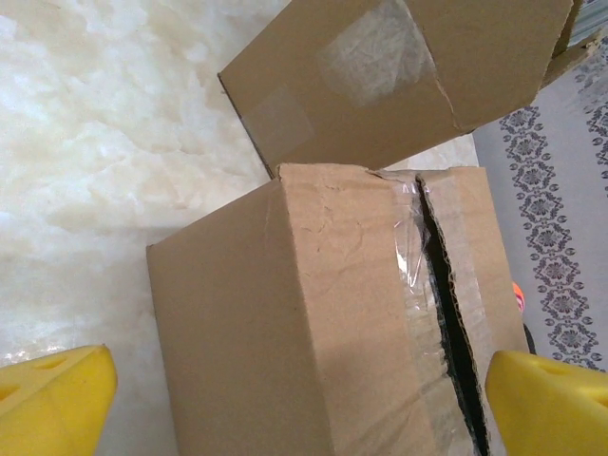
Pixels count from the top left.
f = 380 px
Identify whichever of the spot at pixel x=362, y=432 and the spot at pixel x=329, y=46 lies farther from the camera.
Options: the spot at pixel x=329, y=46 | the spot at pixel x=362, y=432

the spot at pixel x=329, y=46

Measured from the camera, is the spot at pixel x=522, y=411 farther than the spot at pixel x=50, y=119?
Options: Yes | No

No

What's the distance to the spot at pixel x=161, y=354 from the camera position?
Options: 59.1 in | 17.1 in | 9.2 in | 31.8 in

9.2 in

